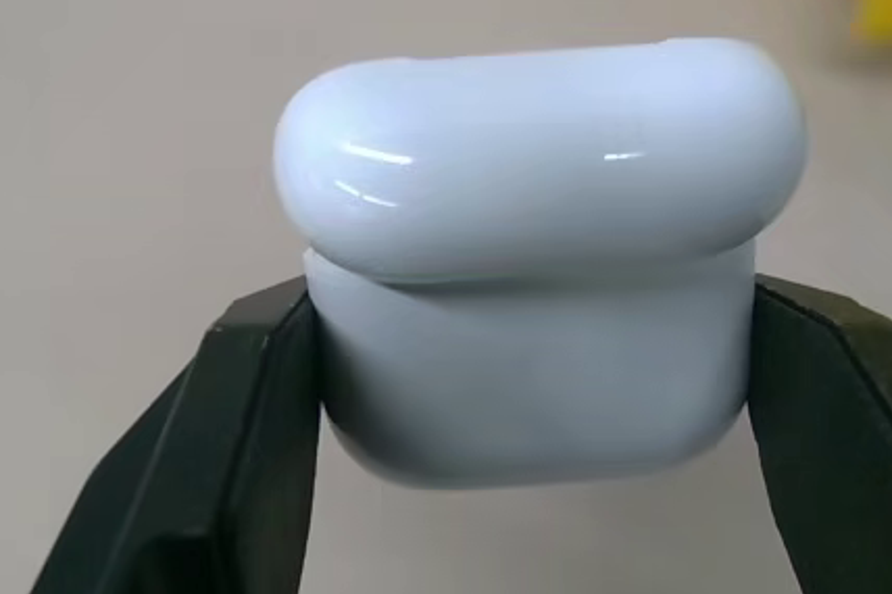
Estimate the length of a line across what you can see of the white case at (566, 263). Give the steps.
True span ≈ 4.7 cm
Endpoints: (309, 283), (754, 250)
Span in the image = √((754 - 309)² + (283 - 250)²) = 446 px
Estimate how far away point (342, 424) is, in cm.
9.2
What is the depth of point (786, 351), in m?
0.085
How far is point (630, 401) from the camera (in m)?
0.087
